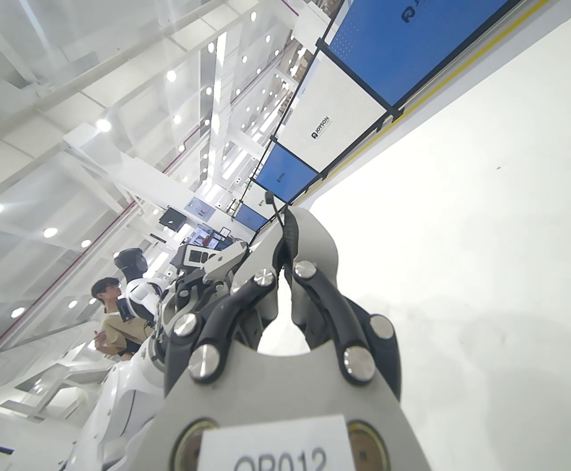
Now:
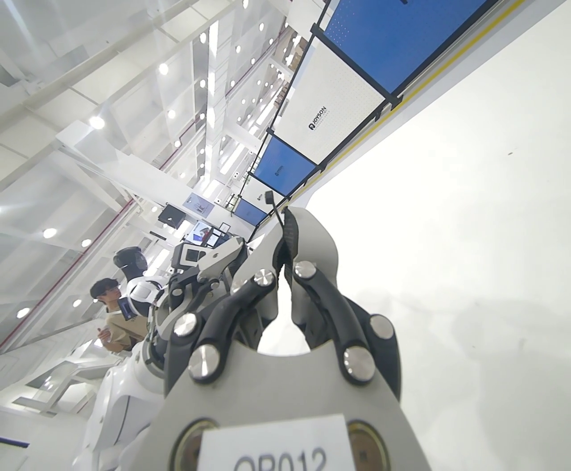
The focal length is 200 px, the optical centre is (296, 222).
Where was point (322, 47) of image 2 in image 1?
[327, 60]
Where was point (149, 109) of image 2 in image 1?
[155, 113]
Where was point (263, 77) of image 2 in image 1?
[268, 86]
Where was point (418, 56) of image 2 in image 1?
[419, 71]
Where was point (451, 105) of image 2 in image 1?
[450, 120]
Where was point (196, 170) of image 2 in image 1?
[199, 174]
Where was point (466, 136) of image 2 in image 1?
[464, 151]
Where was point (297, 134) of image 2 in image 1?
[300, 142]
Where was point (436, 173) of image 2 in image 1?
[435, 185]
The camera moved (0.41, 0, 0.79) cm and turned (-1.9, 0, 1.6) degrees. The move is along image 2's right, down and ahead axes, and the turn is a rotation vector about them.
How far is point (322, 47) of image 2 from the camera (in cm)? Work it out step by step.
Same point in image 1: (327, 60)
Lens distortion: small
With the camera's turn undone = (327, 60) rotated by (1.9, 0, -1.6) degrees = (323, 48)
Shift in x = 323 - 322 = 1 px, too small to triangulate
Estimated depth ~ 161.4 cm
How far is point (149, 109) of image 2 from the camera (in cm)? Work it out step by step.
Same point in image 1: (155, 113)
Lens distortion: small
With the camera's turn undone = (155, 113) rotated by (1.9, 0, -1.6) degrees = (149, 108)
Shift in y = 108 - 109 = -1 px, too small to triangulate
Estimated depth ~ 352.6 cm
